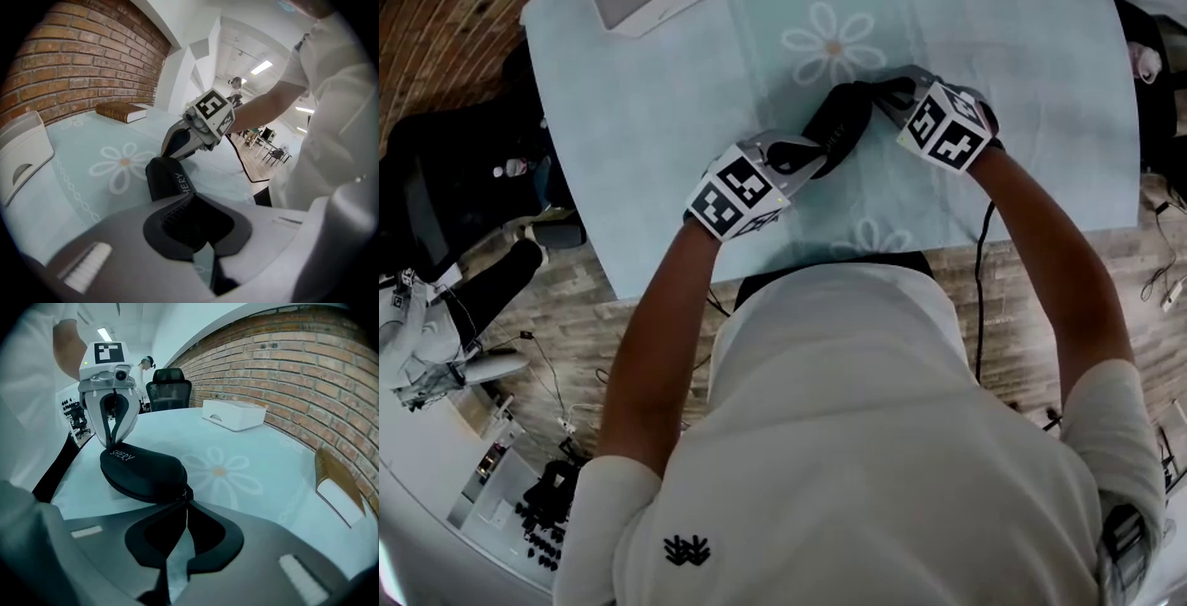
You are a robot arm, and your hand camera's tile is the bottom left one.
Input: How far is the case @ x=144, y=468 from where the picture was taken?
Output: 0.110 m
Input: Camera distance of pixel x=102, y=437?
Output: 0.103 m
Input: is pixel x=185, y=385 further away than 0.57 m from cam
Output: yes
